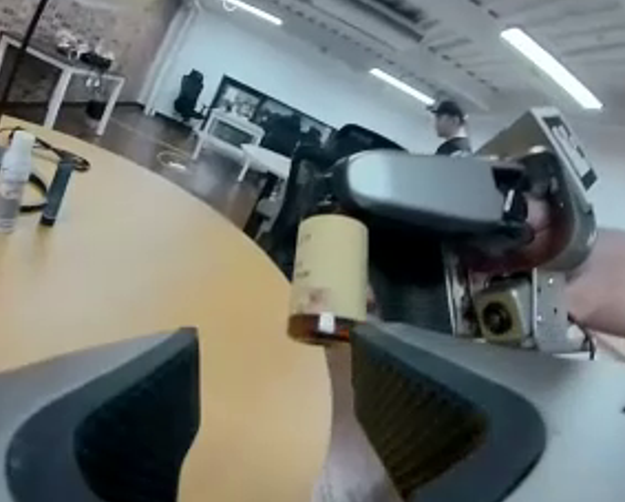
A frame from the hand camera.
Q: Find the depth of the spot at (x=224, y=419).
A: around 0.35 meters
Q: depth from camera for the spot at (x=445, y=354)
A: around 0.08 meters
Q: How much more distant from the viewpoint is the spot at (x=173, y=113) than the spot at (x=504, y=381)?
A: around 4.61 meters
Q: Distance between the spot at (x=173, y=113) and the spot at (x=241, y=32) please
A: around 1.73 meters
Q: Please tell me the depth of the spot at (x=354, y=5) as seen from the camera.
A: around 3.25 meters
